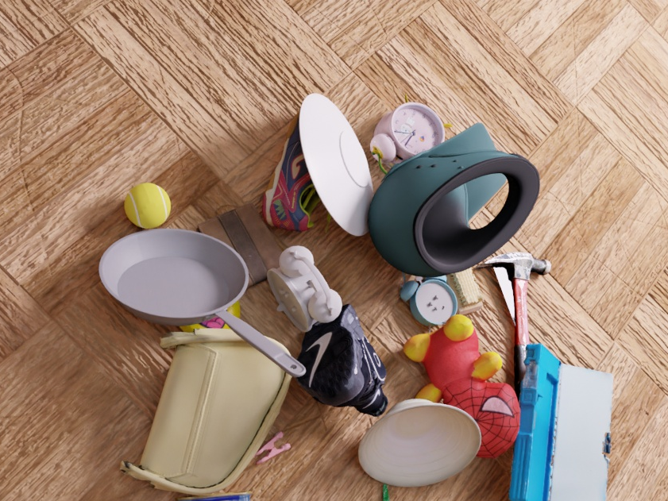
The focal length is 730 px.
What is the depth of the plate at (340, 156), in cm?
111.9
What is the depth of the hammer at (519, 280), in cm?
120.5
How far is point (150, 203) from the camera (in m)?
1.018
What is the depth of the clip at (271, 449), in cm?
103.1
